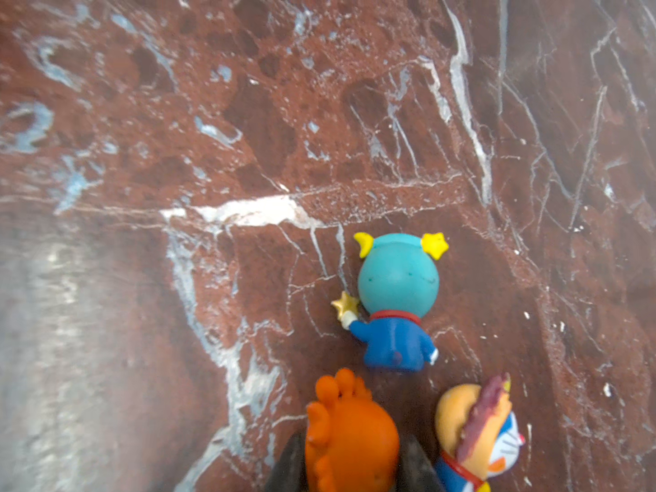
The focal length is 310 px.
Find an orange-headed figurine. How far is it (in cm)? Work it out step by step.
Pixel: (351, 441)
Endpoints: (305, 455), (397, 455)
Size in pixels = 397 − 305 = 92 px
True size ≈ 2.5 cm
Distance from the camera = focal length × true size ÷ size in pixels = 310 × 2.5 ÷ 92 = 8.4 cm
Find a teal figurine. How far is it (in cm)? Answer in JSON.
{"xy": [399, 279], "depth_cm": 10.0}
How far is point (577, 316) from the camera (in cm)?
16.8
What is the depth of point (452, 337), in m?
0.133
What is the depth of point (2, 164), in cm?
8.7
